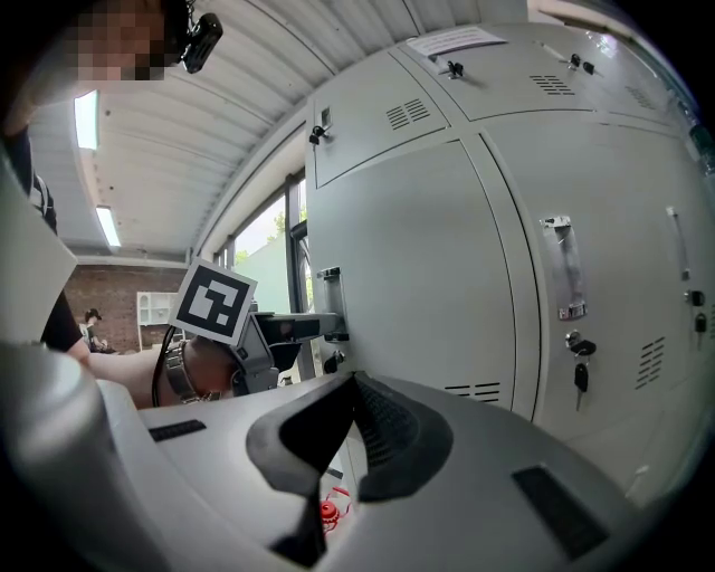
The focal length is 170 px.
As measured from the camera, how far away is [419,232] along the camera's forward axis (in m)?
0.196

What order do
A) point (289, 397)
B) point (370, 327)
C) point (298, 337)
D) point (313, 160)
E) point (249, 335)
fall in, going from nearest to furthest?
point (289, 397) < point (249, 335) < point (298, 337) < point (370, 327) < point (313, 160)

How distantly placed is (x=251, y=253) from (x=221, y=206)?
783 millimetres

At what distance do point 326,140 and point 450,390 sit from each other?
0.499 m

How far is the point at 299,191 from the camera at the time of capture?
150.4 centimetres

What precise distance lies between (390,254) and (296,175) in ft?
6.021

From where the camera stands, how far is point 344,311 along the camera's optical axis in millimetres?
240

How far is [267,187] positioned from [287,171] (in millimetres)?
328

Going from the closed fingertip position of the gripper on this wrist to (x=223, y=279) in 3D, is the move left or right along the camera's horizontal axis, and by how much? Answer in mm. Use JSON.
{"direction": "left", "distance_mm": 113}

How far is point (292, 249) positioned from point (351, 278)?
130.5cm

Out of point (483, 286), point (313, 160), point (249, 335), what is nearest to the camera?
point (249, 335)

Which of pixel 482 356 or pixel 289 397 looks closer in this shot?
pixel 289 397

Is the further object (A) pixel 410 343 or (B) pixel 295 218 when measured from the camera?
(B) pixel 295 218

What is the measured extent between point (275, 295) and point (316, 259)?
5.030ft

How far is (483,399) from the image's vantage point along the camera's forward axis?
147 millimetres

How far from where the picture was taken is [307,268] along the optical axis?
1.446 meters

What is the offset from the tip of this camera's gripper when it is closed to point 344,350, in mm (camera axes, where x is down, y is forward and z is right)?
(38, 131, -12)

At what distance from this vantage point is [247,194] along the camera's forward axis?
5.236 feet

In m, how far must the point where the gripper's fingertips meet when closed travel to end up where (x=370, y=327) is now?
0.118

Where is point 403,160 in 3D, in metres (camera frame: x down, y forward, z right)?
(-0.188, 0.209, 0.068)

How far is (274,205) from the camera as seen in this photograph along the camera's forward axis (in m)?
1.713

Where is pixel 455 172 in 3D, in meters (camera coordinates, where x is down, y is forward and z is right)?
(-0.147, 0.172, 0.124)

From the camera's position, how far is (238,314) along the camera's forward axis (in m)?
0.131

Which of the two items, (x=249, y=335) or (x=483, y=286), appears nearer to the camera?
(x=249, y=335)

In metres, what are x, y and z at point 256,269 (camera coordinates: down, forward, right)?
(-0.217, 1.837, -1.212)

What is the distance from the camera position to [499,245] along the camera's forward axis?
0.149 m

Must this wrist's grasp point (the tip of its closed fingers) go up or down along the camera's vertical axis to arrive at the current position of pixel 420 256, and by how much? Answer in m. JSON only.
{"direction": "up", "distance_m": 0.091}
